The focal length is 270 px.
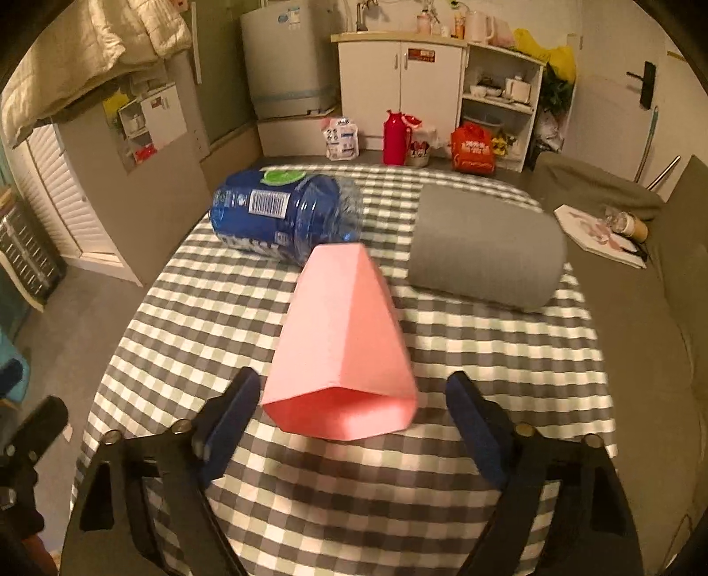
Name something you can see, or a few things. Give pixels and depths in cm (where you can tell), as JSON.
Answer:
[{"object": "pink faceted cup", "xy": [341, 336], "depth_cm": 10.1}, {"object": "red flask", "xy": [395, 138], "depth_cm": 116.0}, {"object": "checked tablecloth", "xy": [186, 310], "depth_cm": 19.0}, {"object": "blue plastic bottle", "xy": [283, 218], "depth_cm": 16.6}, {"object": "sofa", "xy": [641, 336]}, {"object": "grey cylinder", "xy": [481, 248], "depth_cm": 14.1}]

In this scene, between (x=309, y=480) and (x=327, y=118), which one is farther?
(x=327, y=118)

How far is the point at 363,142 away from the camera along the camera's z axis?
1.53 metres

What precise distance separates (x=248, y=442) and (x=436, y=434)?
0.343 ft

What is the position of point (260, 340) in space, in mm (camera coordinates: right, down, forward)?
(-62, 28, 172)

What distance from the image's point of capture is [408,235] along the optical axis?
0.23 meters

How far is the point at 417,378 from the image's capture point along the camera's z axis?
153 mm

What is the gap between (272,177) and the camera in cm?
18.3

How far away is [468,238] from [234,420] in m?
0.14

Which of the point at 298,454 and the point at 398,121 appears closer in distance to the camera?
the point at 298,454

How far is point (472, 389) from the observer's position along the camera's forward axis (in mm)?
92

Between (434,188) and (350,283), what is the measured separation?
0.08 m

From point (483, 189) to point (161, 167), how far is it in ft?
4.05

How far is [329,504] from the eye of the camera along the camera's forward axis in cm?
11.0

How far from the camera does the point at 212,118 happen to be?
111.6 centimetres

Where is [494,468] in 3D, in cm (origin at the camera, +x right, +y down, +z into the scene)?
(4.2, 5.1, 6.2)

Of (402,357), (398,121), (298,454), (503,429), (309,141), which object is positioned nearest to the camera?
(503,429)

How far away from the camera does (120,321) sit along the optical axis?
81.3 cm
